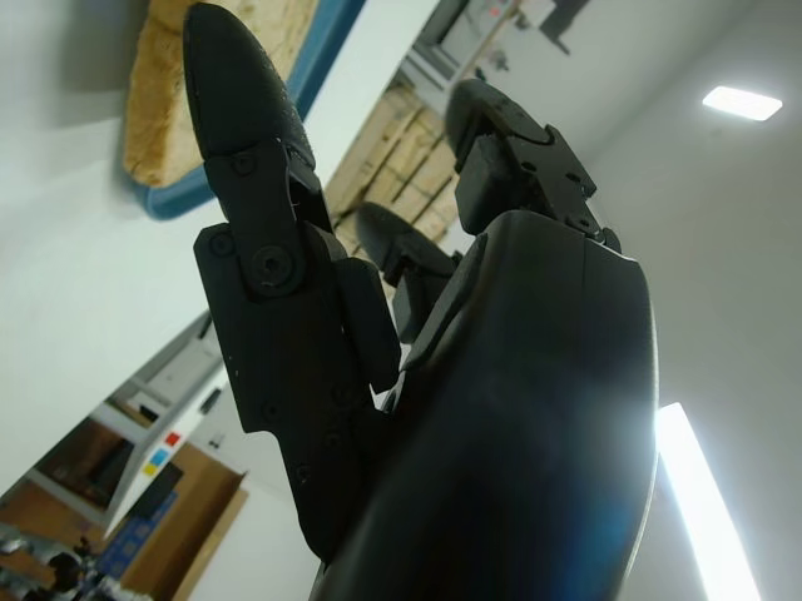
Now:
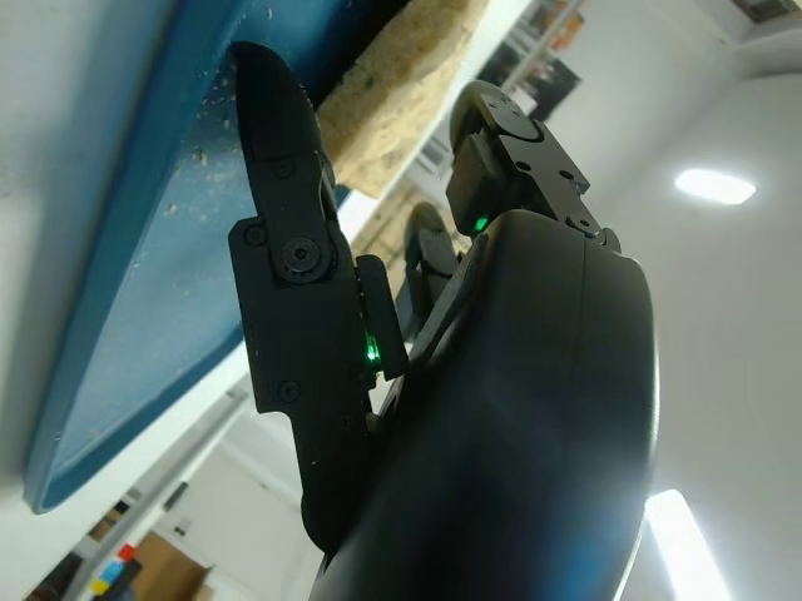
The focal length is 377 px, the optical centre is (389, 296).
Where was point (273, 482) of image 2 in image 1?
hidden
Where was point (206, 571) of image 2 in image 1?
[239, 478]
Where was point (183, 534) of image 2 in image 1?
[217, 446]
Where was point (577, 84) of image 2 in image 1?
out of view
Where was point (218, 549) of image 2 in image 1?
[250, 459]
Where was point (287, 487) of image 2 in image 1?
hidden
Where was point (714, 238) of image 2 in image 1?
[736, 157]
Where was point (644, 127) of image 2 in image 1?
[671, 36]
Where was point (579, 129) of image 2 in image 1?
[601, 40]
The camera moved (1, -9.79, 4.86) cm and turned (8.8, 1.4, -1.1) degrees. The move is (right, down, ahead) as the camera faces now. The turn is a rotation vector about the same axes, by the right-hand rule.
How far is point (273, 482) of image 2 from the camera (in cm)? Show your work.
Same point in image 1: hidden, so can't triangulate
Estimated depth ≈ 321.8 cm
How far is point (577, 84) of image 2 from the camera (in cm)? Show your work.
Same point in image 1: out of view, so can't triangulate
Estimated depth ≈ 331.9 cm
